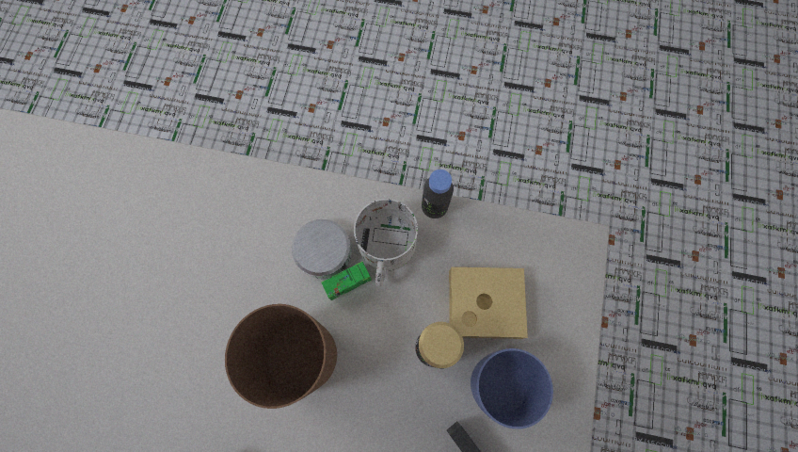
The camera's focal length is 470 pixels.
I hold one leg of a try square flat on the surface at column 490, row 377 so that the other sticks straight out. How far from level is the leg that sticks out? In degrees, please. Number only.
90

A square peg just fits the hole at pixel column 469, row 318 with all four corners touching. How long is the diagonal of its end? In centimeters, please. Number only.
2

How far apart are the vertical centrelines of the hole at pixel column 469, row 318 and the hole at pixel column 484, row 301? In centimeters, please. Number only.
3

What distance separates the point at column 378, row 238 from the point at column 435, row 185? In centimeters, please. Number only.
14

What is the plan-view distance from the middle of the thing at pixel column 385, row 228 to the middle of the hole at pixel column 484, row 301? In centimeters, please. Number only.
17

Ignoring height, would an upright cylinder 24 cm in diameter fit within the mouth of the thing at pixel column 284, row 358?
No.

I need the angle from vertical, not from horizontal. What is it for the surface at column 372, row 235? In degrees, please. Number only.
90

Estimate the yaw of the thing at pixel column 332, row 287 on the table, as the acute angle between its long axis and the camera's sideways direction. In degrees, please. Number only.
27

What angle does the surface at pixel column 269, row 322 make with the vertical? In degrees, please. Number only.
3

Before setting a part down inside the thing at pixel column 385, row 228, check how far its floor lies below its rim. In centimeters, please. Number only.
7

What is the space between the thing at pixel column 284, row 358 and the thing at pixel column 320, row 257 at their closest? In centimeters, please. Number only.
6

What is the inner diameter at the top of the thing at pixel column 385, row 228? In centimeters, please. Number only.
8

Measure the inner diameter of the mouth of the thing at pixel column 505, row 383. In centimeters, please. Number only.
9

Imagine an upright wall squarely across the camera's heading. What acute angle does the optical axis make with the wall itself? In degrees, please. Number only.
16

